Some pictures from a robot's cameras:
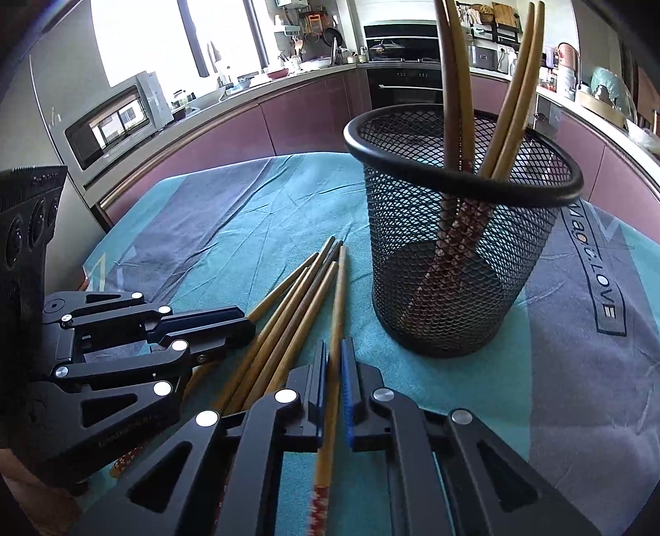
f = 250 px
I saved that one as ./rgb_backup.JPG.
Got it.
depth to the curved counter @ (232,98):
65 centimeters
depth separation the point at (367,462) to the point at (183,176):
25 centimeters
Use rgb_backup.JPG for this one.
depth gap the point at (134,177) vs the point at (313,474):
36 centimeters
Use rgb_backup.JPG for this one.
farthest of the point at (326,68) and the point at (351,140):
the point at (326,68)
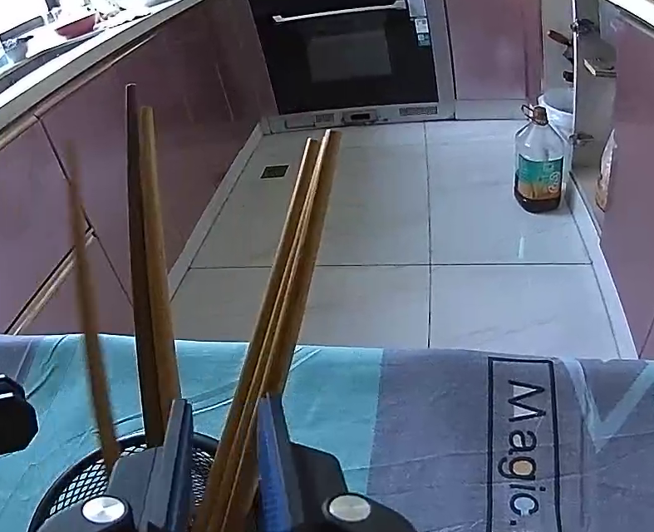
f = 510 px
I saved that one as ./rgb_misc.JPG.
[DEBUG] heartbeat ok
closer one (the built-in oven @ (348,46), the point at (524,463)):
the point at (524,463)
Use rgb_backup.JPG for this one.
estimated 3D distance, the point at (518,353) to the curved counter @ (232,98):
97 centimeters
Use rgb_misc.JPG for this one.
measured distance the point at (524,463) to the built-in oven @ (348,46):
212 centimeters
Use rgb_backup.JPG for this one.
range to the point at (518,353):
10 centimeters
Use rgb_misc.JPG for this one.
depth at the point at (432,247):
154 centimeters
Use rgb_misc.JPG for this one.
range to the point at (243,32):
208 centimeters
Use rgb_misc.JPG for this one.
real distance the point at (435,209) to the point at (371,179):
33 centimeters
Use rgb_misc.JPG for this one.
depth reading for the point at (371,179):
192 centimeters
